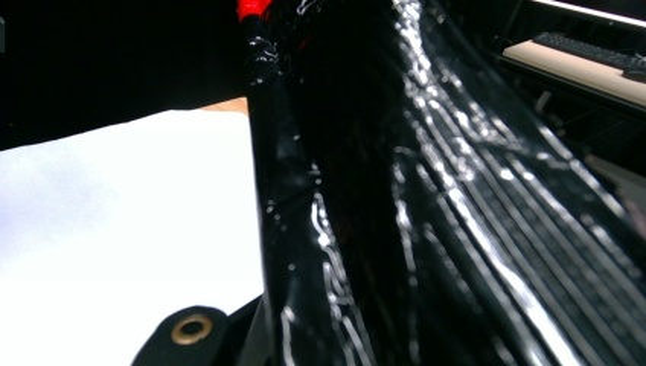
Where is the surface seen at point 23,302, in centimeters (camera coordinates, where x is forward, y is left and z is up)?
(30.6, 27.8, -11.2)

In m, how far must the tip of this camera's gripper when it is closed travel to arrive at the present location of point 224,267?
0.30

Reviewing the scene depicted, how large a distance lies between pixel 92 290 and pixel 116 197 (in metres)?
0.14

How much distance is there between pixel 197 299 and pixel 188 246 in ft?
0.24

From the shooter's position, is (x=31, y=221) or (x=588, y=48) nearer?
(x=31, y=221)

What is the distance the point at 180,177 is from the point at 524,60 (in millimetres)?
962

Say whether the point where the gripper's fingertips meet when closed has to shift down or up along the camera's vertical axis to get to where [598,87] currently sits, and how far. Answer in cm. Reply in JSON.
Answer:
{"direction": "up", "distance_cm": 26.0}

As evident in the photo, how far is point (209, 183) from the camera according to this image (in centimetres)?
47.2

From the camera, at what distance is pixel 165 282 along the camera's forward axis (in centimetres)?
34.5

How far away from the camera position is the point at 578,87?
891 millimetres

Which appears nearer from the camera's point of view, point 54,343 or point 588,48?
point 54,343

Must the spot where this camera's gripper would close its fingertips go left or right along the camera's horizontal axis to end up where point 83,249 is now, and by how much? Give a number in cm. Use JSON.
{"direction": "left", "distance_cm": 27.0}

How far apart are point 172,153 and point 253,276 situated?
0.847 ft

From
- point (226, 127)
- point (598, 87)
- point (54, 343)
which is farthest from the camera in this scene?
point (598, 87)

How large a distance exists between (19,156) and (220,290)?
0.35 meters

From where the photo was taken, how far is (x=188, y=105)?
0.63 meters

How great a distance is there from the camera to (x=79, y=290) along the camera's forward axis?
0.32 metres

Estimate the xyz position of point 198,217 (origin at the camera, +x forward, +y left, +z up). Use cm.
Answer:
(42.1, 15.7, -4.4)

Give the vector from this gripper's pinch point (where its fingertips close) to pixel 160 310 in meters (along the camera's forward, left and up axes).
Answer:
(0.210, 0.167, -0.118)

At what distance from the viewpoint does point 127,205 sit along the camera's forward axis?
0.42 metres

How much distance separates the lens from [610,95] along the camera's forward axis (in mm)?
869

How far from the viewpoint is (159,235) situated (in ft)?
1.28

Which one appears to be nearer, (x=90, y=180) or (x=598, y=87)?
(x=90, y=180)

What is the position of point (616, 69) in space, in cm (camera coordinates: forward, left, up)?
(94.2, -84.1, 32.4)

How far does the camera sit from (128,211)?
40.9cm

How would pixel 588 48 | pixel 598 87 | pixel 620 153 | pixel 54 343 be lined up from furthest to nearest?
pixel 620 153
pixel 588 48
pixel 598 87
pixel 54 343

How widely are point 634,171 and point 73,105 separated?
195.1cm
